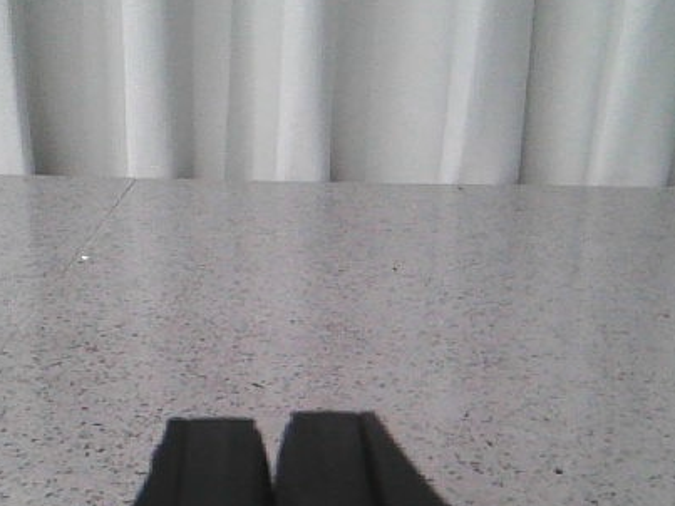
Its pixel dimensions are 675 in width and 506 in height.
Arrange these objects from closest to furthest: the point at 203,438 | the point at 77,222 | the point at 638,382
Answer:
the point at 203,438 < the point at 638,382 < the point at 77,222

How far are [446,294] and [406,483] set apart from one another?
39.7 centimetres

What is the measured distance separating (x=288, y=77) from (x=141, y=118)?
0.131 metres

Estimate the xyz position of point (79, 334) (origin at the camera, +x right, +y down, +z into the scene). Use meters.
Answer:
(-0.130, 0.041, 0.406)

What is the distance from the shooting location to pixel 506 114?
71.8cm

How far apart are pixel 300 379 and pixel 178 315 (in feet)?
0.300

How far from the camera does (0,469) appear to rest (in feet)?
0.976

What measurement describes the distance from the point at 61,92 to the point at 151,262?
10.81 inches

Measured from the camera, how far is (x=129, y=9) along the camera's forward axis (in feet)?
2.163

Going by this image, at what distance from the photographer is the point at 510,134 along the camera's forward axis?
0.726 meters

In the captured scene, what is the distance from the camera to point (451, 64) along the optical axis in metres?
0.705

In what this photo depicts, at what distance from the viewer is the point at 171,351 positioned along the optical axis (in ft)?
1.301

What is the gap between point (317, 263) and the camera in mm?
519

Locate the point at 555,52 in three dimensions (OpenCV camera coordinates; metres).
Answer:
(0.179, -0.166, 0.710)

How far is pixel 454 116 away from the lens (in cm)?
71.5

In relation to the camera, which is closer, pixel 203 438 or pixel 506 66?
pixel 203 438

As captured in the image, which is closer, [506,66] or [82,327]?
[82,327]

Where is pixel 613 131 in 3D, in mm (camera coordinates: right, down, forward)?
(231, -102, 726)

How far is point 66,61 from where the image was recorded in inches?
27.37

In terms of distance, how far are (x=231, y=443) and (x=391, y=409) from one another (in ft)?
0.877

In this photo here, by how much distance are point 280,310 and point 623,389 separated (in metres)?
0.172

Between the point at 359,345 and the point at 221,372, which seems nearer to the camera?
the point at 221,372

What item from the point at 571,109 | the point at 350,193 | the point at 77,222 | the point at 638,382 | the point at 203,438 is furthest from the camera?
the point at 571,109
